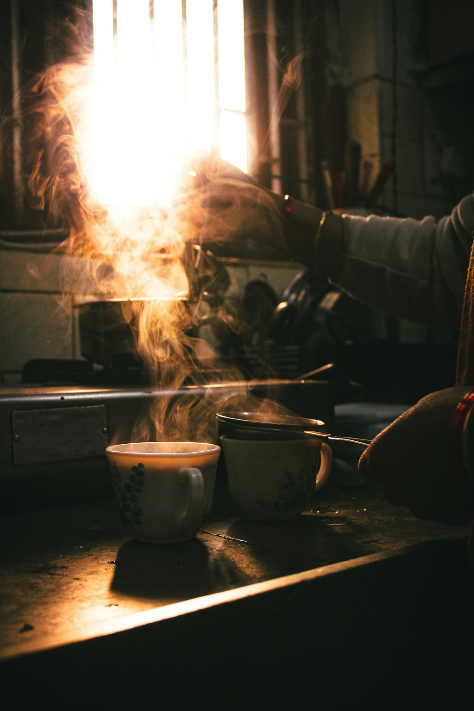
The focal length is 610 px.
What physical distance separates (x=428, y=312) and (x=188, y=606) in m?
1.01

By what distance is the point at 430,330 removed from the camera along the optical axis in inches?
102

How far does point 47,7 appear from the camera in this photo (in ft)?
5.45

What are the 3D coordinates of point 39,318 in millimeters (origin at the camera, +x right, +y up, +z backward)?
(-523, 98, -1604)

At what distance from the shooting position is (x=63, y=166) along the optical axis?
5.57ft

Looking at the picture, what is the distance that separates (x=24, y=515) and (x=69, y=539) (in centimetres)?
14

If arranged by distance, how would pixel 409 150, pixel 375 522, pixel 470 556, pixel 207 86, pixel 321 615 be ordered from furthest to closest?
pixel 409 150
pixel 207 86
pixel 375 522
pixel 470 556
pixel 321 615

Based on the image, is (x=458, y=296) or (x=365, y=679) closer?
(x=365, y=679)

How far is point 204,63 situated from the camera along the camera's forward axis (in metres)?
2.11

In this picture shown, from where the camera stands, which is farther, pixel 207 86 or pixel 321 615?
pixel 207 86

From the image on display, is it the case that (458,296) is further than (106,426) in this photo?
Yes

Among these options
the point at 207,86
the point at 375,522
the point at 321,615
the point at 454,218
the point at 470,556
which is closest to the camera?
the point at 321,615

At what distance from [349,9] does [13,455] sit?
247 cm

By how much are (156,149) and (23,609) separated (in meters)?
1.52

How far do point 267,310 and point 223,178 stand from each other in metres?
0.79

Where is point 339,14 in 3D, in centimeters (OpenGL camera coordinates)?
(42, 141, -251)

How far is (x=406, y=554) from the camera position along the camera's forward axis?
1.79 feet

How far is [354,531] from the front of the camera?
671 mm

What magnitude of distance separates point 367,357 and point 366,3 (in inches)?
62.6

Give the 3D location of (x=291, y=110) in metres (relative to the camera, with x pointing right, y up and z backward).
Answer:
(0.22, 0.97, -2.41)

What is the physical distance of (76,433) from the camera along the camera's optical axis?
2.57 feet

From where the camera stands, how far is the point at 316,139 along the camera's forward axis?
8.06 feet

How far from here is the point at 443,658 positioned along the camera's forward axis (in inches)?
23.0
